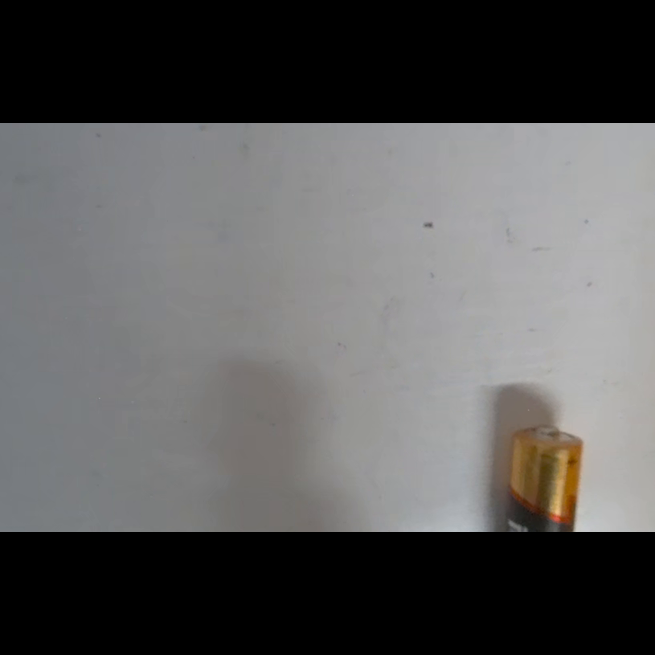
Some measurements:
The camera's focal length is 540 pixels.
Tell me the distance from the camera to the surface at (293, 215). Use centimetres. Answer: 10.8 centimeters.
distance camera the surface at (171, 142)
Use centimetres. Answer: 10.8 centimeters.
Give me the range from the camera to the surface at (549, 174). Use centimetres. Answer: 10.5 centimeters.
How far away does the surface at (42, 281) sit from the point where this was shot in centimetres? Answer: 11.0 centimeters.
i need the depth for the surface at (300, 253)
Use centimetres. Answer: 10.8 centimeters.
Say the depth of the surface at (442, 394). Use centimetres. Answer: 10.9 centimeters.
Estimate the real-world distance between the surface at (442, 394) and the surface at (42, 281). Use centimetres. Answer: 7.8 centimeters.
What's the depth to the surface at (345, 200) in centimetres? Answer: 10.7 centimeters.
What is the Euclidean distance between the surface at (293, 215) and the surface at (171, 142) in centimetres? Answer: 2.4 centimeters.
